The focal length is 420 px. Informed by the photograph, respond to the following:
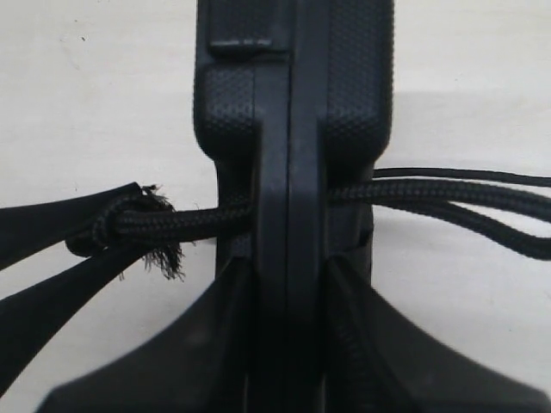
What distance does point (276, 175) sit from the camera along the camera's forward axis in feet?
0.36

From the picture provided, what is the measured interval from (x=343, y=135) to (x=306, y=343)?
0.05 m

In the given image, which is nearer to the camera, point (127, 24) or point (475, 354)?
point (475, 354)

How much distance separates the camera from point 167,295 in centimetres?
34.5

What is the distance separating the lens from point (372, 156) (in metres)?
0.12

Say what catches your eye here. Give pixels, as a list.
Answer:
- black cord (207, 220)

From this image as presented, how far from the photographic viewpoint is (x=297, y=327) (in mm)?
107

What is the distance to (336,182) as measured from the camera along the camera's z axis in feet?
0.42

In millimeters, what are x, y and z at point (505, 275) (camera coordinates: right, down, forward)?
(163, 60, 301)

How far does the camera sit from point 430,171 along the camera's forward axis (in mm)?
316

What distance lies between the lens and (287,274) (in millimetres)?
108

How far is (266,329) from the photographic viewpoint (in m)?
0.11

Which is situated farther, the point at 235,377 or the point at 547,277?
the point at 547,277

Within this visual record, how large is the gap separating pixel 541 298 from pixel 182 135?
29.5 cm

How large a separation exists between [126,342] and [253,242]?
0.28 meters

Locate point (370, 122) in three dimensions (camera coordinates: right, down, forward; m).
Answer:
(0.025, -0.018, 0.111)
